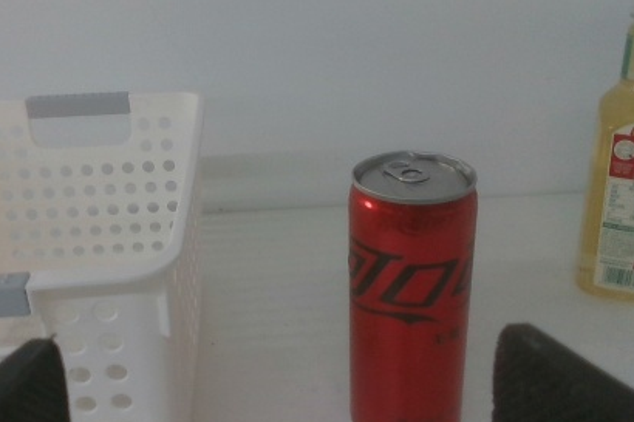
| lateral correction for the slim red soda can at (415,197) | Right |
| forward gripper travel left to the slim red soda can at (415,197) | 16.2 centimetres |
